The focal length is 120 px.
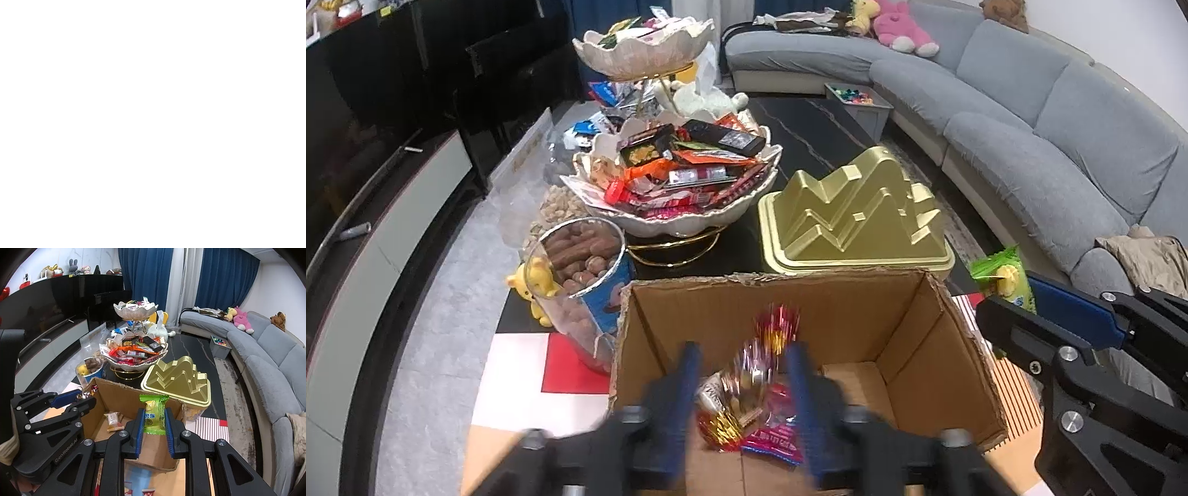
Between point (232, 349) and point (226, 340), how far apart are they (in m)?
0.275

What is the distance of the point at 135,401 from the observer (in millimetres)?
282

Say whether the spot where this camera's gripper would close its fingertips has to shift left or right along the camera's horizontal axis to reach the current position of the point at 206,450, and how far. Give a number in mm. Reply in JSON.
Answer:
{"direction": "right", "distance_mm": 32}

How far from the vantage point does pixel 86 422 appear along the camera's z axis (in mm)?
263

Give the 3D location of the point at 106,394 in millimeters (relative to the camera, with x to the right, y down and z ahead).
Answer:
(-130, 39, 299)

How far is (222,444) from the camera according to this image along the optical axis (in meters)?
0.059

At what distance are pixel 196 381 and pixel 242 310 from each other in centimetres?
272.6

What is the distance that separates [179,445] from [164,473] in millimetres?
275

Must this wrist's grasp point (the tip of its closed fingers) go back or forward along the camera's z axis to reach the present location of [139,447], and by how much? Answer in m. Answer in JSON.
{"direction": "back", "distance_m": 0.060}

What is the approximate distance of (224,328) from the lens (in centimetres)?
140.6

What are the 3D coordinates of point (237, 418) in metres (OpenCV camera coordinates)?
(0.720, 0.340, 0.797)

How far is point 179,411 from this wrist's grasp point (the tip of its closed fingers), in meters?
0.153

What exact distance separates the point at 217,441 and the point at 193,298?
8.501ft

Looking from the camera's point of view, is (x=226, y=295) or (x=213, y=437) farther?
(x=226, y=295)

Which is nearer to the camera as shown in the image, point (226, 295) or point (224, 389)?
point (224, 389)

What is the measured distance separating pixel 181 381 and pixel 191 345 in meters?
0.564

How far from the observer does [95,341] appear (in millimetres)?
479

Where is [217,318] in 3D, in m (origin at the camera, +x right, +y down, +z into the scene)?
(1.066, -1.042, 1.602)

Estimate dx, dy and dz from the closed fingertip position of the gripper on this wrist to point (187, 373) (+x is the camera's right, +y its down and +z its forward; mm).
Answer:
(81, -51, 164)

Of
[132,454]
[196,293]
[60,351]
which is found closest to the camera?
[132,454]

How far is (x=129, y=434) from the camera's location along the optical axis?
75 millimetres

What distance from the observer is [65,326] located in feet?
3.692

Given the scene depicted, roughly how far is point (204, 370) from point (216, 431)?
0.333 metres

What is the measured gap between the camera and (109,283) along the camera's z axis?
156.0 centimetres

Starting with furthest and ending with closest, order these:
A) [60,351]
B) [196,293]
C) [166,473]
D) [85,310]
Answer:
[196,293]
[85,310]
[60,351]
[166,473]

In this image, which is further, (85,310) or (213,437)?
(85,310)

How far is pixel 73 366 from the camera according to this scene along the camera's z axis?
1.148 meters
